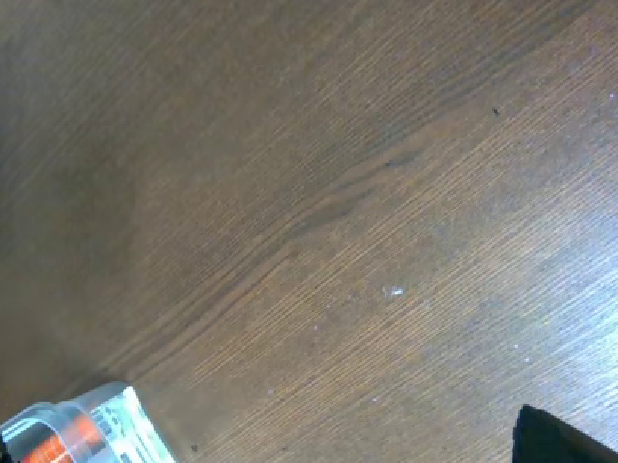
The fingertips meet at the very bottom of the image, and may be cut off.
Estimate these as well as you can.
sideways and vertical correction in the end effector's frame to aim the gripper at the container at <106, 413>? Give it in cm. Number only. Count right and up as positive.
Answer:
(-8.8, -15.3)
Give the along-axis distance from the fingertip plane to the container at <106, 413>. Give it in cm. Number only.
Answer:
18.0
